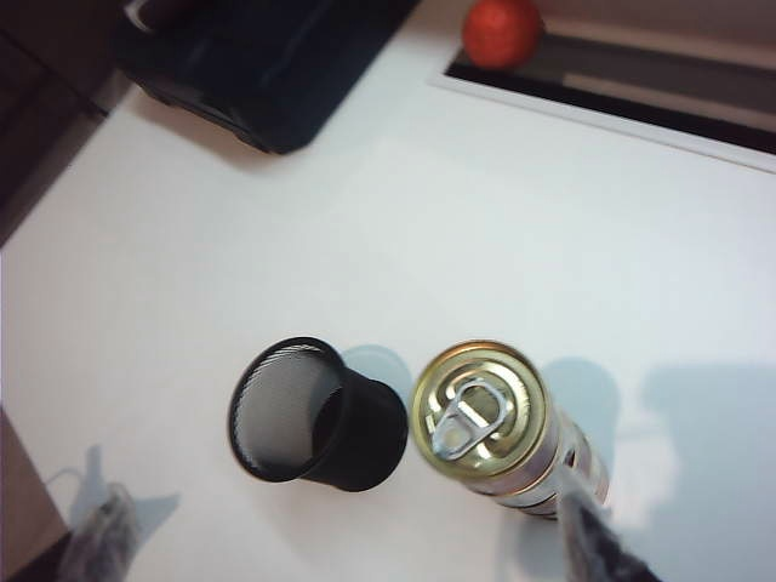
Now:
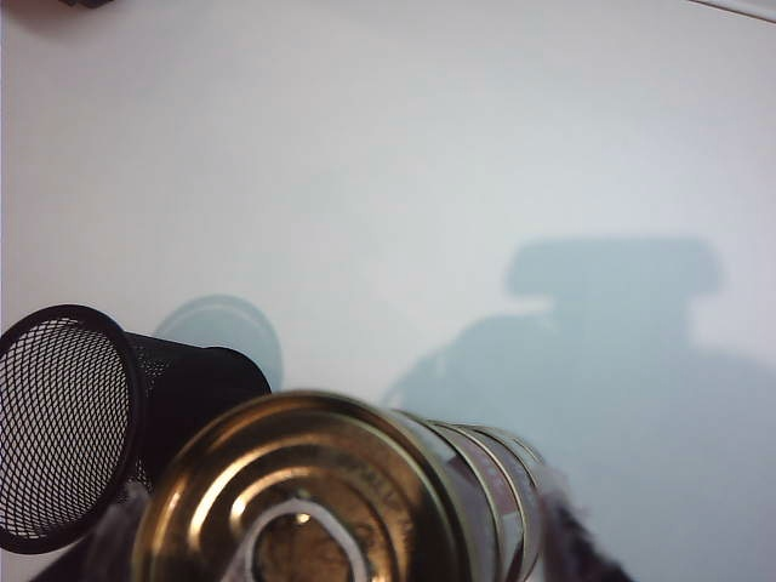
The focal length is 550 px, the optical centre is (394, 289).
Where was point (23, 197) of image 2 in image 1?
[232, 280]
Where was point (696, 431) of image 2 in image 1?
[706, 434]
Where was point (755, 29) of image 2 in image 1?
[743, 171]
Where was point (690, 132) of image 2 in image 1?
[698, 239]
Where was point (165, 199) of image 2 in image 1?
[334, 282]
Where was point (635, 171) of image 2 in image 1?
[661, 264]
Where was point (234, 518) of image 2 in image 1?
[450, 390]
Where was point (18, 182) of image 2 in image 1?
[228, 270]
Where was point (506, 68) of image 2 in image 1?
[571, 196]
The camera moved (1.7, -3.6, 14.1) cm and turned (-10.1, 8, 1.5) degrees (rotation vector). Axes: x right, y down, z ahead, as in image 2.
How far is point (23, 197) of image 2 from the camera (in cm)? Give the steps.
Same point in image 1: (232, 280)
Lens distortion: small
Corrected for the turn = (232, 280) rotated by (10.1, -8, -1.5) degrees = (139, 184)
Disparity in x = 139 - 23 = 116 px
Pixels from centre = 139 - 394 = -255 px
Depth = (focal length * move right - pixels from centre * move ahead) / disparity = (550 * 1.7 - (-255) * 14.1) / 116 = (935 - (-3595.5)) / 116 = 4530.5 / 116 = 39.1 cm
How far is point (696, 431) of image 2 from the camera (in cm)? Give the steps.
Same point in image 1: (706, 434)
Lens distortion: small
Corrected for the turn = (706, 434) rotated by (10.1, -8, -1.5) degrees = (606, 321)
Disparity in y = 321 - 431 = -110 px
Pixels from centre = 321 - 289 = 32 px
Depth = (focal length * move down - pixels from centre * move ahead) / disparity = (550 * (-3.6) - 32 * 14.1) / (-110) = (-1980 - 451.2) / (-110) = -2431.2 / (-110) = 22.1 cm
